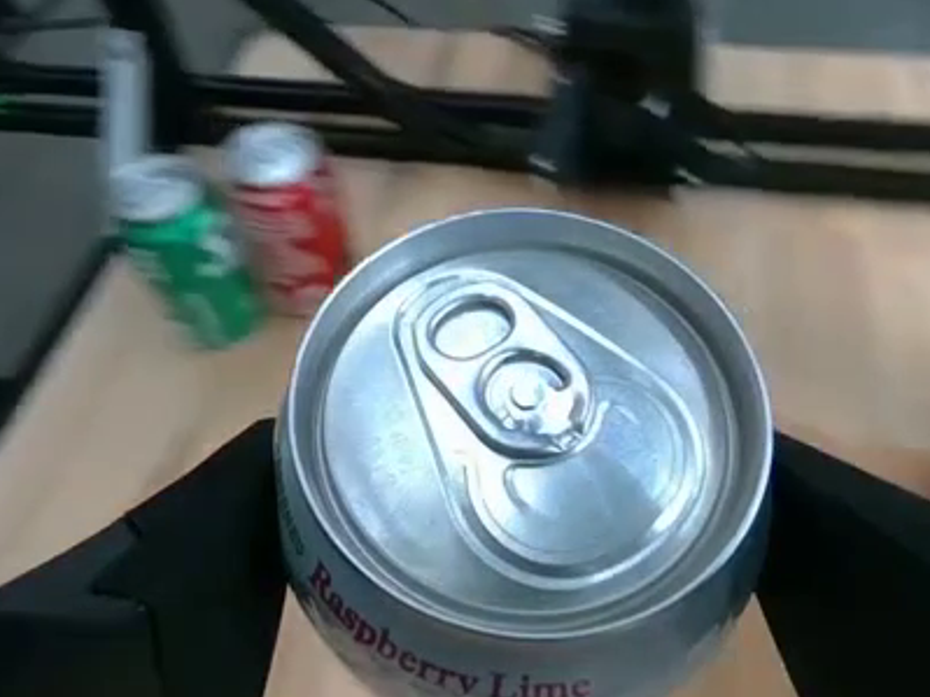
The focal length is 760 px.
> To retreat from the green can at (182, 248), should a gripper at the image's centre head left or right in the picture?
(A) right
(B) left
(A)
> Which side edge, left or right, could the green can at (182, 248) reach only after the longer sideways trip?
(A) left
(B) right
(B)
